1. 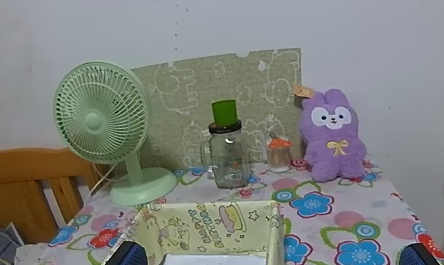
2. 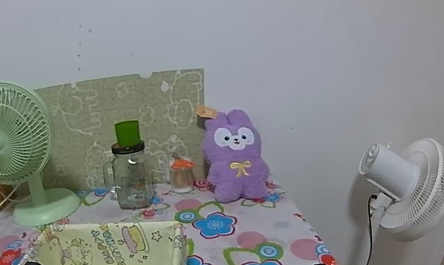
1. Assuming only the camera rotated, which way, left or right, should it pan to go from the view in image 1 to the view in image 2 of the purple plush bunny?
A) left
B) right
B)
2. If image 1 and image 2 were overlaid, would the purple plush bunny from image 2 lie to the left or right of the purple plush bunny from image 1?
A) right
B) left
B)
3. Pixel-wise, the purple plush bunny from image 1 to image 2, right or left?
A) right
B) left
B)
